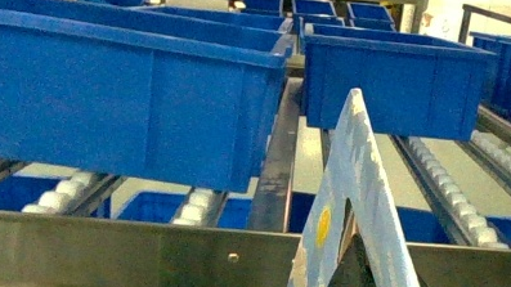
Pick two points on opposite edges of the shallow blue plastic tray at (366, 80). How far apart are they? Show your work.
Real size ≈ 31.4 cm
Edges: (305, 75), (481, 91)
Size in pixels = √((481 − 305)² + (91 − 75)²) = 177 px
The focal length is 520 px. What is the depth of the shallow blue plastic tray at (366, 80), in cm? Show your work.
Depth = focal length × real size / size in pixels = 520 × 31.4 / 177 = 92.2 cm
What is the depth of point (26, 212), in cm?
45.8
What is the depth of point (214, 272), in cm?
47.6
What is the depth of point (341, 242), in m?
0.12
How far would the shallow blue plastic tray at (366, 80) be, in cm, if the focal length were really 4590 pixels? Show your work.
Depth = focal length × real size / size in pixels = 4590 × 31.4 / 177 = 814.3 cm
